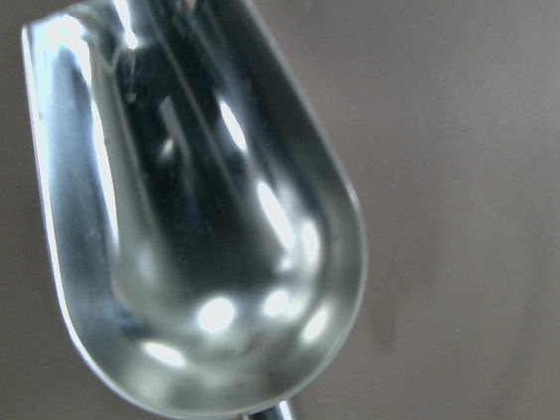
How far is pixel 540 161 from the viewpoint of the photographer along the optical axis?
23.0cm

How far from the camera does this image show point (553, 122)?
0.23m

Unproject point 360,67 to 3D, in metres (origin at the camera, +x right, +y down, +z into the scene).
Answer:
(0.038, -0.068, 0.219)

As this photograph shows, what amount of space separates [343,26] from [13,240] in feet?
0.59

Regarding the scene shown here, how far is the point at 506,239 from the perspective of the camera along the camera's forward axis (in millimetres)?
231

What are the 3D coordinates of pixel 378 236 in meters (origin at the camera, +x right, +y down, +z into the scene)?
(0.048, 0.013, 0.224)

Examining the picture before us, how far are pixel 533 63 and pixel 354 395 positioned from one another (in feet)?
0.61

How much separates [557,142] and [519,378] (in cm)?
12.2

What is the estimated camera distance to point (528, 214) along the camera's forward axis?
0.758 ft

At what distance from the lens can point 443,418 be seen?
0.765 ft

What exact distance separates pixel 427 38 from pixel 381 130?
4.9cm

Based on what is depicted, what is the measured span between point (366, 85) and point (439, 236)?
3.22 inches

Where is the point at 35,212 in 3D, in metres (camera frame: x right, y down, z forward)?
(-0.111, 0.001, 0.208)

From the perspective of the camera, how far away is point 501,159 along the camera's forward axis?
0.748ft

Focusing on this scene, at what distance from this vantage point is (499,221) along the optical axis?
230 mm

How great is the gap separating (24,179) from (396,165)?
0.17 metres

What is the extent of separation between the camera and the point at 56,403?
214 mm

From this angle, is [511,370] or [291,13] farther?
[511,370]

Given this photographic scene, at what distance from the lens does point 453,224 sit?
0.23 meters
